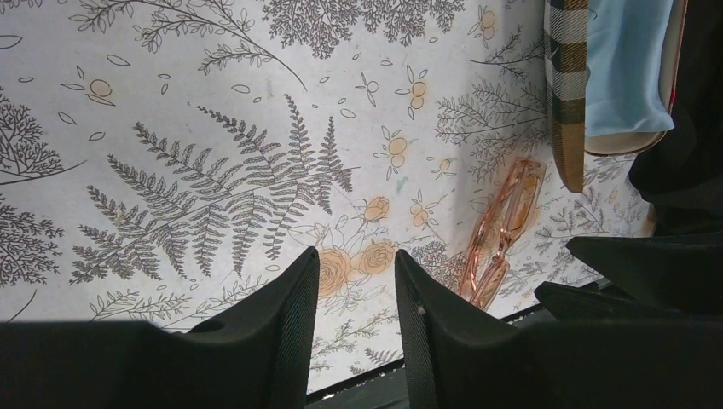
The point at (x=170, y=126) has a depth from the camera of 174 mm.
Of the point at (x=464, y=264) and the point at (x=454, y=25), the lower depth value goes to the point at (x=454, y=25).
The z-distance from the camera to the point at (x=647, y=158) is 357 mm.
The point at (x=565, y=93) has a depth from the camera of 217 mm.
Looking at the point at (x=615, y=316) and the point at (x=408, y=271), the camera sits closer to the point at (x=408, y=271).
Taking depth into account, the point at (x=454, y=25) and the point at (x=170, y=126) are 167 mm apart.
